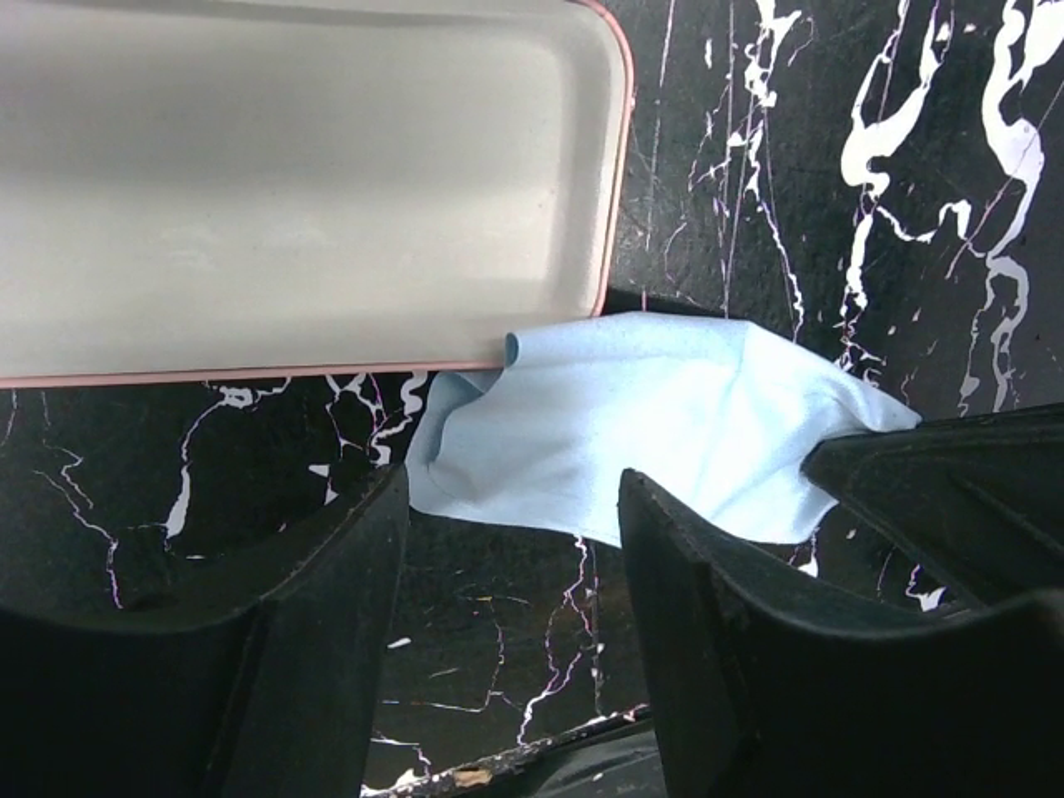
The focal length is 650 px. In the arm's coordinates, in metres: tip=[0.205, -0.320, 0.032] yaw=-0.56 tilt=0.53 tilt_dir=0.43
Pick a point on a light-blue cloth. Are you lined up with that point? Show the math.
Light-blue cloth: pixel (710, 406)
Going straight down, the gripper lands at: (496, 457)
Error right in the image ≈ 0.057 m
Error up in the image ≈ 0.009 m
Image right, in the arm's axes = (cos(yaw), sin(yaw)) = (cos(-0.56), sin(-0.56)) = (0.847, -0.531)
Image up, in the arm's axes = (-sin(yaw), cos(yaw)) = (0.531, 0.847)
Move = error right × image right + error up × image up = 0.057 × (0.847, -0.531) + 0.009 × (0.531, 0.847) = (0.053, -0.023) m
Target = tip + move = (0.205, -0.320) + (0.053, -0.023) = (0.258, -0.343) m
Length of the move = √(0.053² + (-0.023)²) = 0.058 m
Lined up (within 0.02 m)? 0.058 ≥ 0.02, so no
